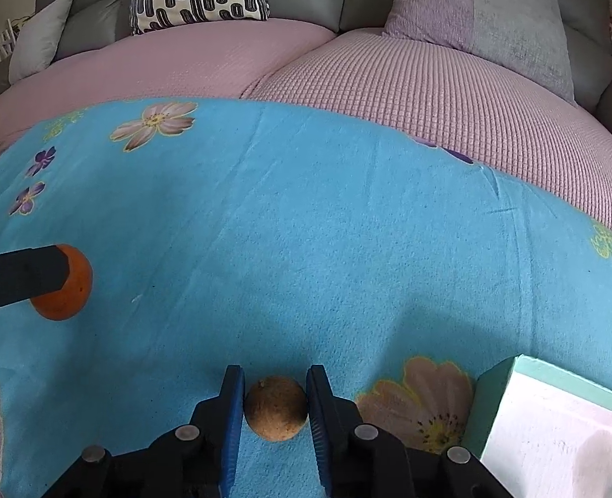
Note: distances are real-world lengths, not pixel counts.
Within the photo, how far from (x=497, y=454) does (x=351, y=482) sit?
0.08m

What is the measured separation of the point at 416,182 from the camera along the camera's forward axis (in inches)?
7.51

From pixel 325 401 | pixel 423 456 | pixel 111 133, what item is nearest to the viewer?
pixel 423 456

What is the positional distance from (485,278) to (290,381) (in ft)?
0.39

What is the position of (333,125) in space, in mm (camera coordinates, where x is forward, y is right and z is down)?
(226, 23, -96)

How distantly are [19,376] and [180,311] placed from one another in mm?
109

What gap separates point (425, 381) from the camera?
0.386 feet

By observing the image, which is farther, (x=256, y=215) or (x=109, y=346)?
(x=256, y=215)

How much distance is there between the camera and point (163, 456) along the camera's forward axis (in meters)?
0.06

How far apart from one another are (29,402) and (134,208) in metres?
0.14

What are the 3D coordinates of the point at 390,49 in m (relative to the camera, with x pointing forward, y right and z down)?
(0.396, 0.137, -0.313)

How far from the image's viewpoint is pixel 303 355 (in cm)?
12.5

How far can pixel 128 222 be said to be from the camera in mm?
170

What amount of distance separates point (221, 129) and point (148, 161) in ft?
0.20

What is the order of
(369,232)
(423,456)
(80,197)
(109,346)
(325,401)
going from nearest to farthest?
(423,456) < (325,401) < (109,346) < (369,232) < (80,197)

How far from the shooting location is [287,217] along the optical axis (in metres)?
0.17

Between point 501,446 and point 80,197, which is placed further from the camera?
point 80,197

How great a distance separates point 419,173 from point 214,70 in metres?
0.33

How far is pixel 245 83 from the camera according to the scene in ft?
1.22

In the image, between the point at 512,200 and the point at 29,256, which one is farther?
the point at 512,200

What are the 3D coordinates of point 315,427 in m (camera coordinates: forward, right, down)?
(0.089, 0.004, 0.058)

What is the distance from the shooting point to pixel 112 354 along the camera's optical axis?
0.393 ft

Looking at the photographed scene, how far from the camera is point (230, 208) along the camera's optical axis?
0.17 metres
